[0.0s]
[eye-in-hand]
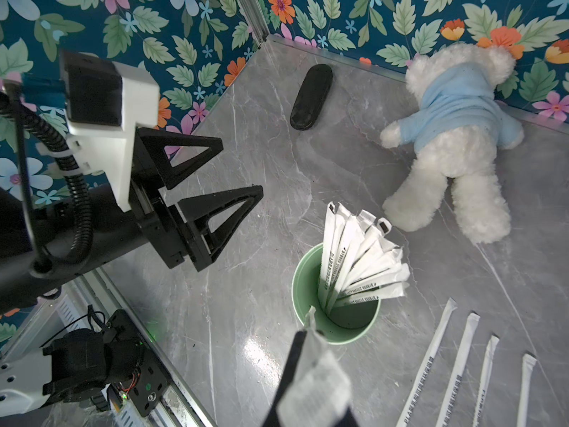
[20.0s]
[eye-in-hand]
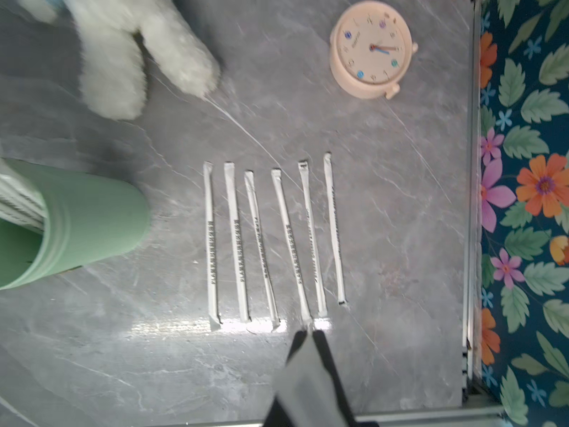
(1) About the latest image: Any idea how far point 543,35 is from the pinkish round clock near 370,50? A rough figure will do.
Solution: 26 centimeters
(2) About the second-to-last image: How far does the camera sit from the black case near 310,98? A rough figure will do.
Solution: 52 centimeters
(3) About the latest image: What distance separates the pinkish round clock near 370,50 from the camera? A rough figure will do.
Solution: 35 centimeters
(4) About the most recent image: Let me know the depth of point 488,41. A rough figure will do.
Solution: 41 centimeters
